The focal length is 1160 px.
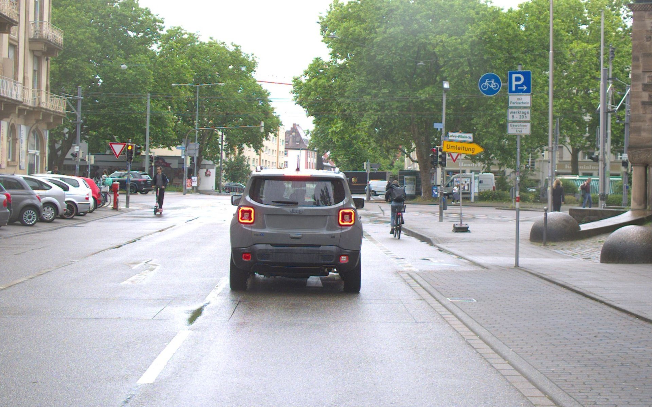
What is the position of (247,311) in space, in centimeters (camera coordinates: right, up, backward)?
(-88, -128, -1342)

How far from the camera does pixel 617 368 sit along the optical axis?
9.43 metres

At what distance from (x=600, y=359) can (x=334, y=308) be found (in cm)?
450

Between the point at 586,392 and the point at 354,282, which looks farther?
the point at 354,282

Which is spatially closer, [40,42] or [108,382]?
[108,382]

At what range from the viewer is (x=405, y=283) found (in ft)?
56.8

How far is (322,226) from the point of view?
15.1 m

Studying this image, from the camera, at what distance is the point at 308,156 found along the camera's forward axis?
15037mm

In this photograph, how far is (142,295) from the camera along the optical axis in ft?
48.5

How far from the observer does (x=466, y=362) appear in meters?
9.83

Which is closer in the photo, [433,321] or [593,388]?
[593,388]

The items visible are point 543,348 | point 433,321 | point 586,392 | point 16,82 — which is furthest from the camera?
point 16,82

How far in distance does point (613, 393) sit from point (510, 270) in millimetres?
12017

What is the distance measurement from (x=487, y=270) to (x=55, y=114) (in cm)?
4470

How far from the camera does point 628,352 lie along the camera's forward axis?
1056cm

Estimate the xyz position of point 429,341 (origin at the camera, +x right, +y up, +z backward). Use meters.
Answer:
(1.01, -1.35, -11.11)

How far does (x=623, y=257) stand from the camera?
2213cm

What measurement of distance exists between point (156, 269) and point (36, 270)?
6.14 ft

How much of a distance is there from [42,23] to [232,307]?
161ft

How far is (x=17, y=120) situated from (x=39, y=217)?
2191 centimetres

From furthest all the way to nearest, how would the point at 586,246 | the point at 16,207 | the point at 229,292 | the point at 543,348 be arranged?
1. the point at 16,207
2. the point at 586,246
3. the point at 229,292
4. the point at 543,348

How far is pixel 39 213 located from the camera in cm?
3491

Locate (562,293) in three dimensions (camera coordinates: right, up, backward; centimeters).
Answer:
(332, -130, -1616)
